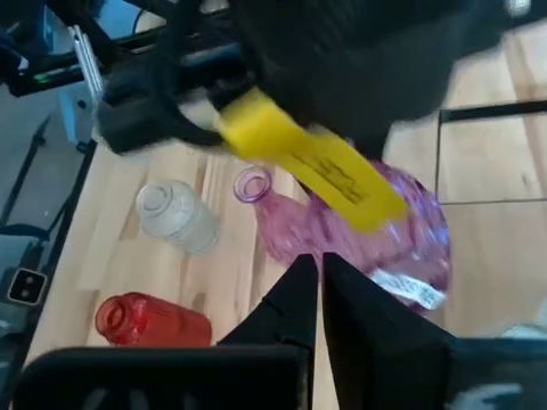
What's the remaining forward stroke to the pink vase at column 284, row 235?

About 24.5cm.

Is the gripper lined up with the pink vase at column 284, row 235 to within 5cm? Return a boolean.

False

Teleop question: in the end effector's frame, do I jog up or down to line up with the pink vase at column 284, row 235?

Down.

